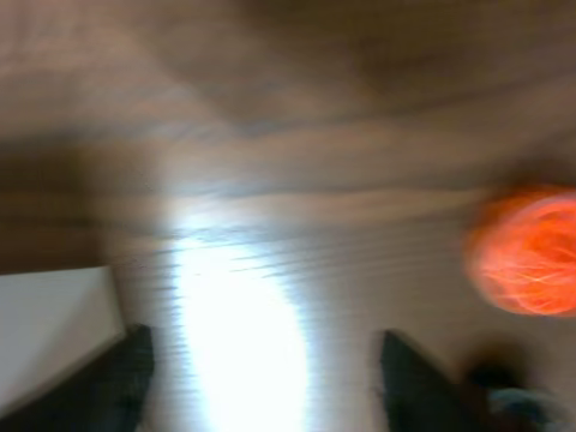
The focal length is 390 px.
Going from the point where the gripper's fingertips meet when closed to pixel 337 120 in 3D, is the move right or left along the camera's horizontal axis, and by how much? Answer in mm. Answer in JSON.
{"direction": "right", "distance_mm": 26}

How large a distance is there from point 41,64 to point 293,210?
11.5 centimetres

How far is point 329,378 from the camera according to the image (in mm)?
202

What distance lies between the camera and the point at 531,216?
0.505 feet

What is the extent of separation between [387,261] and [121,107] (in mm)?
132

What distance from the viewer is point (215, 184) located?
16.3 centimetres

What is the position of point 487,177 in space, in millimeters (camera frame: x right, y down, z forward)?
(85, -17, 171)

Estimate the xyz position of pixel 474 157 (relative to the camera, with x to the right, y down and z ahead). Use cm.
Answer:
(7.8, -2.4, 16.8)

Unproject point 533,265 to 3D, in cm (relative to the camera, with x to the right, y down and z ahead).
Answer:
(9.7, 2.0, 16.0)

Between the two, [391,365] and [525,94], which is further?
[525,94]

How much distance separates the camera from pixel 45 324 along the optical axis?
0.179 m

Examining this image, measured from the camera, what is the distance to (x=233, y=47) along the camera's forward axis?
0.479 ft

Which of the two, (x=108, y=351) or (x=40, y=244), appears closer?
(x=108, y=351)

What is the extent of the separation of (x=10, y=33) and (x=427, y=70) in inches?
6.27

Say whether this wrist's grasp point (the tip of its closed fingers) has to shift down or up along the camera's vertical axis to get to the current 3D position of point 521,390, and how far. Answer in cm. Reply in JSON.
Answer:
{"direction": "down", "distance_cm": 4.7}

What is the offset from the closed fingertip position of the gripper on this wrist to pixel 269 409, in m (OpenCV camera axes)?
(-0.004, 0.069, 0.112)

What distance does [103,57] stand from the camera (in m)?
0.143

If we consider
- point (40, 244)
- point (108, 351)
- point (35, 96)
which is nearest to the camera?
point (108, 351)

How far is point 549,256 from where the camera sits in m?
0.159

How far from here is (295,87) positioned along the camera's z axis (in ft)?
0.501

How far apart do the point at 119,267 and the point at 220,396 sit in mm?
87

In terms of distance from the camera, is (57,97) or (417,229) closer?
(57,97)

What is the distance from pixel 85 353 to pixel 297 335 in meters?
0.105

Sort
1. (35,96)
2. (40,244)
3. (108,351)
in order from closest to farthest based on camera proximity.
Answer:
1. (108,351)
2. (35,96)
3. (40,244)

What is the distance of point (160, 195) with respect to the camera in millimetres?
163

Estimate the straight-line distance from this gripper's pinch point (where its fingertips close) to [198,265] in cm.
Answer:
8.8

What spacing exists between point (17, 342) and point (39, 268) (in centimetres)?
4.4
